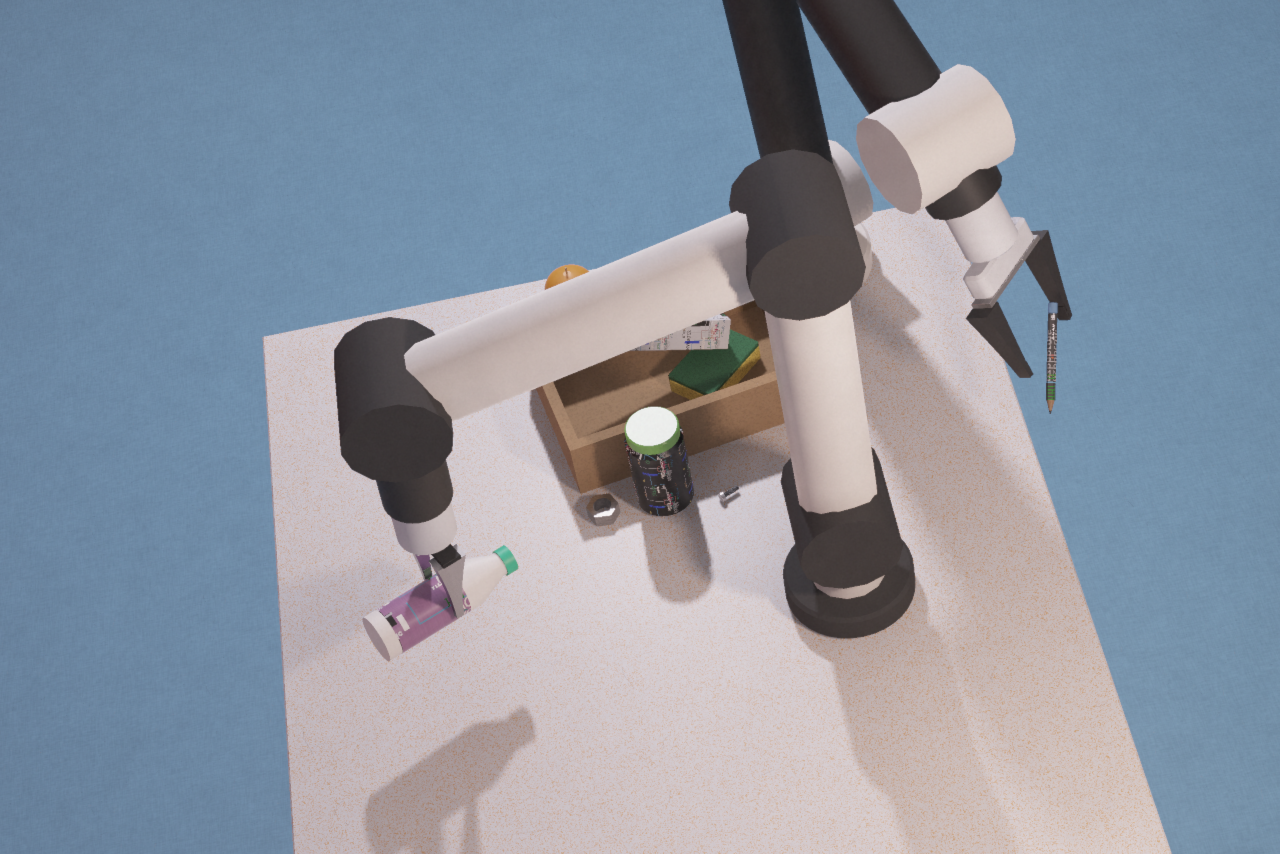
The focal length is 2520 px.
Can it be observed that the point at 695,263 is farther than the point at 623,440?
No

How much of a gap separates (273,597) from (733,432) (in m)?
1.29

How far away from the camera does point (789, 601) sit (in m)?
2.69

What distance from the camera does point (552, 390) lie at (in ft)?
9.42

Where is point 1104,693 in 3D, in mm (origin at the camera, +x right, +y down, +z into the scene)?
(477, 274, 2582)

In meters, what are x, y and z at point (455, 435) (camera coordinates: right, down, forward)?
(-0.216, 0.010, 2.947)

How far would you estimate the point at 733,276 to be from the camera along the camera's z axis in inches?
90.38

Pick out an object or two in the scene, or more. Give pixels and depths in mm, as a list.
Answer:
- nut (603, 503): 2836 mm
- bottle (434, 604): 2604 mm

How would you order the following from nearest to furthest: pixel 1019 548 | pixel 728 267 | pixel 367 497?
pixel 728 267 → pixel 1019 548 → pixel 367 497

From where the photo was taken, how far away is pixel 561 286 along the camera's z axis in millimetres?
2350

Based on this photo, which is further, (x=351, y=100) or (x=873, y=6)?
(x=351, y=100)

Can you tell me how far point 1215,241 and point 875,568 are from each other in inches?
69.67

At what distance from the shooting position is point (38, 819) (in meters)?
3.72

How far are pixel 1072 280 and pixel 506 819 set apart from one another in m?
1.90

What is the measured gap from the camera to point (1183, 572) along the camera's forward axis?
12.225ft

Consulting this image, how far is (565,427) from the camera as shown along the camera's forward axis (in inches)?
111.40

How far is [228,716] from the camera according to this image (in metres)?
3.80

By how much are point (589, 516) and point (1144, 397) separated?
142.3 centimetres
